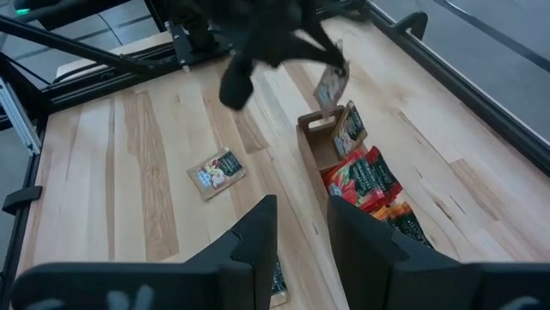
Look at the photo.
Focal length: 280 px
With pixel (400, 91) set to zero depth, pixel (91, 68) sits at 0.151 m.
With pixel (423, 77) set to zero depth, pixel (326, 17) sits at 0.145 m.
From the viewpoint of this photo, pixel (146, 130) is 0.518 m away.
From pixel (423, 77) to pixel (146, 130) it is 0.514 m.
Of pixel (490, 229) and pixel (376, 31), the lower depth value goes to pixel (490, 229).
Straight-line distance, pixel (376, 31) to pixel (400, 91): 0.187 m.
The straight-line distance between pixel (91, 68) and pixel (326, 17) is 0.553 m.
